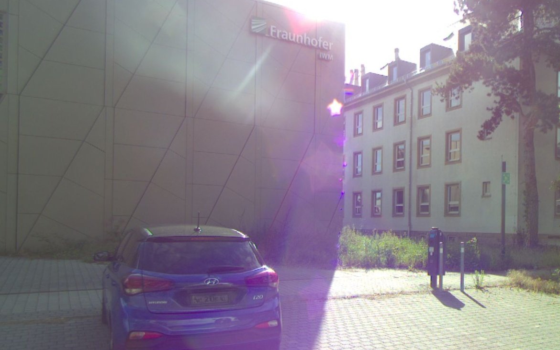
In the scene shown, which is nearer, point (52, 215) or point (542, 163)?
point (52, 215)

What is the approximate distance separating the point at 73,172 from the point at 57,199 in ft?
3.29

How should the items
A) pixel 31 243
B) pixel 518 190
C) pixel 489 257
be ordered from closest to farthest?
1. pixel 489 257
2. pixel 31 243
3. pixel 518 190

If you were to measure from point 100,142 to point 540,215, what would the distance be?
24.0 metres

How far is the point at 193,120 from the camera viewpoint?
18.7 metres

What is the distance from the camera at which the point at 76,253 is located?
15.1 metres

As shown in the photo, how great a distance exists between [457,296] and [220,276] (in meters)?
6.48

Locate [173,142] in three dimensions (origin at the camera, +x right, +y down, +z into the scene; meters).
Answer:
(-3.88, -1.12, 18.31)

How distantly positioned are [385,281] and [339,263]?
3.40 m

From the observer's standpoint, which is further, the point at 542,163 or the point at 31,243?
the point at 542,163

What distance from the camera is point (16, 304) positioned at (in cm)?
804

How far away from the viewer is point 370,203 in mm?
39278

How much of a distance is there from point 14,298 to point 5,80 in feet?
32.9

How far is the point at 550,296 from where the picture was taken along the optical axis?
30.0 feet

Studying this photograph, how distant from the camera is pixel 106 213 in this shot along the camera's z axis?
17180 millimetres

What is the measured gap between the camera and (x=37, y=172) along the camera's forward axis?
16.5 m

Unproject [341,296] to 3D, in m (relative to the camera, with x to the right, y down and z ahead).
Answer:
(1.22, 2.29, 9.00)

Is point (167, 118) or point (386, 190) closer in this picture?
point (167, 118)

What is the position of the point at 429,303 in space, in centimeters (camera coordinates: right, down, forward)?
(287, 237, 863)

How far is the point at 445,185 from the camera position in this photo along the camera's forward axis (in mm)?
31298

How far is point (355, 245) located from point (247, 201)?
518 cm

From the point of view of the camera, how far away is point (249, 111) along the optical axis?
64.4 feet

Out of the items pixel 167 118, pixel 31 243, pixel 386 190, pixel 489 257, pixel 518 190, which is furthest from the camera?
pixel 386 190
